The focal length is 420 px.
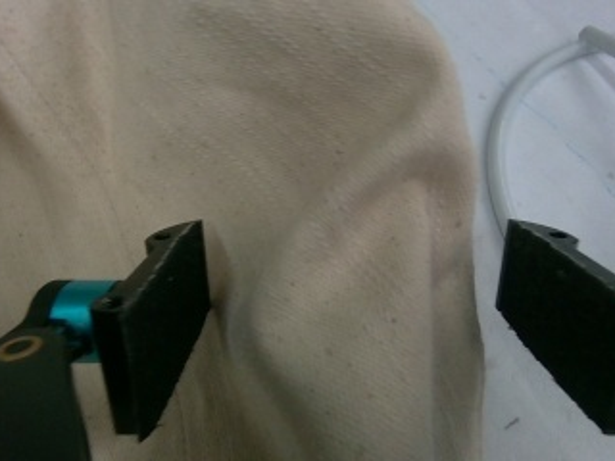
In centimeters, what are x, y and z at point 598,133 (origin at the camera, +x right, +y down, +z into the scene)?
(10.1, -3.4, 14.3)

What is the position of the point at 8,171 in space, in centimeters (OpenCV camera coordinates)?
(-8.2, -1.6, 11.4)

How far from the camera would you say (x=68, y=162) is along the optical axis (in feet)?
0.37

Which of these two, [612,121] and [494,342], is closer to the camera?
[494,342]

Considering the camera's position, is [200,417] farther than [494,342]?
No

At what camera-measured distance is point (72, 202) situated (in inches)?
4.26

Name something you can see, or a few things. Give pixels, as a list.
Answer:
- beige fabric [335, 289]

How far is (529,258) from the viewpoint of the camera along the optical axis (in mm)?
84

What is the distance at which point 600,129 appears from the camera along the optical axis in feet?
0.47

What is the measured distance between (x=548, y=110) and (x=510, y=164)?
1.15 inches

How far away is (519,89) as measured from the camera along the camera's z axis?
0.15 m

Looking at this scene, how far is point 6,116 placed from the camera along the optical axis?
116 millimetres

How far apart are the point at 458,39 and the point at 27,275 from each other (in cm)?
16.2

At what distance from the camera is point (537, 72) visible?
151mm

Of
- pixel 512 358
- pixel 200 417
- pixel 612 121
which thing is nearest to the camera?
pixel 200 417

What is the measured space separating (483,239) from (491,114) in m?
0.05

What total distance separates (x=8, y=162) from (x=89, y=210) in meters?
0.03

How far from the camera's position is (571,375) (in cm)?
7.4
